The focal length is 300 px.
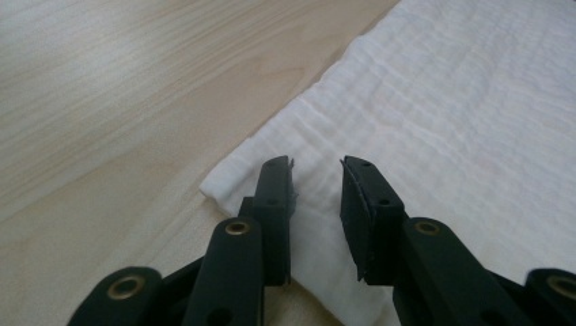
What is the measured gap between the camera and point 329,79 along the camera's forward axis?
0.488 feet

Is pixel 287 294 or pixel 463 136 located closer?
pixel 287 294

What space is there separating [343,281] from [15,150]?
13.2cm

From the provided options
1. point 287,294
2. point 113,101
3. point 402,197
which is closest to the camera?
point 287,294

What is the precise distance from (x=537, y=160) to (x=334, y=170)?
0.107 metres

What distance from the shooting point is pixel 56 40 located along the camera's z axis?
0.477ft

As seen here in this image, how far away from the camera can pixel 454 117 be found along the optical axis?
144 mm

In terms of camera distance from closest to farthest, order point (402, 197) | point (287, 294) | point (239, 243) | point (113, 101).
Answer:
point (239, 243) → point (287, 294) → point (402, 197) → point (113, 101)

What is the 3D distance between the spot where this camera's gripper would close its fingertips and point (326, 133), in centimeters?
2.3

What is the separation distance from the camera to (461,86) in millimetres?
162

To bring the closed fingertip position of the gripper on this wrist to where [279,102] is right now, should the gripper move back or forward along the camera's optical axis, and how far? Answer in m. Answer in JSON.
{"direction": "forward", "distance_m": 0.026}

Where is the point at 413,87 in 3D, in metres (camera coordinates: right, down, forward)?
(0.066, -0.040, 0.155)

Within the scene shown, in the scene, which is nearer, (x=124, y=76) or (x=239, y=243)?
(x=239, y=243)

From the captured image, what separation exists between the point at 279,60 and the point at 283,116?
44 mm

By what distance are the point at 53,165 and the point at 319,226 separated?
0.104m

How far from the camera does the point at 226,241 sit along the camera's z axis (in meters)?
0.065

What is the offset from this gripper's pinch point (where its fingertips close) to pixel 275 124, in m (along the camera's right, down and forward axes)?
(-0.015, -0.024, 0.010)

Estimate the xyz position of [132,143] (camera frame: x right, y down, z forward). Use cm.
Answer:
(-6.4, -0.8, 12.1)

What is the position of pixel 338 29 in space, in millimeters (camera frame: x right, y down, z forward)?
(30, -80, 175)

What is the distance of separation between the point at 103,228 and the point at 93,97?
64mm

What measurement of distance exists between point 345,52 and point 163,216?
0.409 feet

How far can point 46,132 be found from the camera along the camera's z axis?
119 millimetres

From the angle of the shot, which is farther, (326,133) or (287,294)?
(326,133)

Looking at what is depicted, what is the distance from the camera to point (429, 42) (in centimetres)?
17.8

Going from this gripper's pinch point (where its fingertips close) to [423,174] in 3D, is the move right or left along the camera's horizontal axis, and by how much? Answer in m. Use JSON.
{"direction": "right", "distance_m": 0.045}

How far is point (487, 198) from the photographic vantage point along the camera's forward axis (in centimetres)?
11.7

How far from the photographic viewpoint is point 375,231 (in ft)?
0.238
